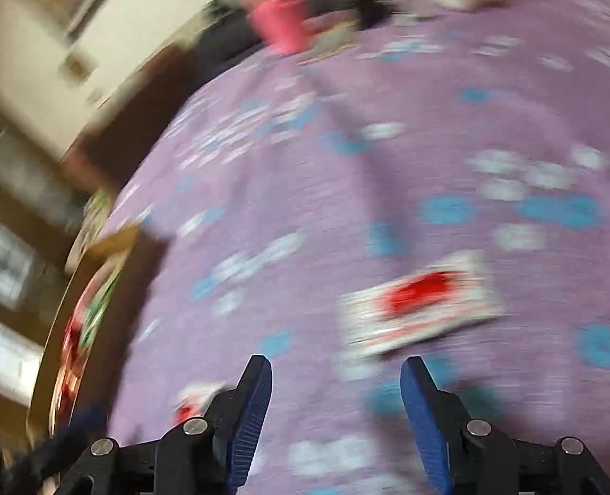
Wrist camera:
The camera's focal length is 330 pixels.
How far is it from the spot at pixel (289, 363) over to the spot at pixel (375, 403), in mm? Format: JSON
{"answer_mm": 58}

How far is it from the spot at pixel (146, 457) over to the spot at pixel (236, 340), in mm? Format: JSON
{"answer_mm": 147}

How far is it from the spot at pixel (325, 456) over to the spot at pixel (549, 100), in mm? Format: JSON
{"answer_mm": 274}

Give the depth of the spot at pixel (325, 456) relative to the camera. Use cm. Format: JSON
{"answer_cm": 13.6}

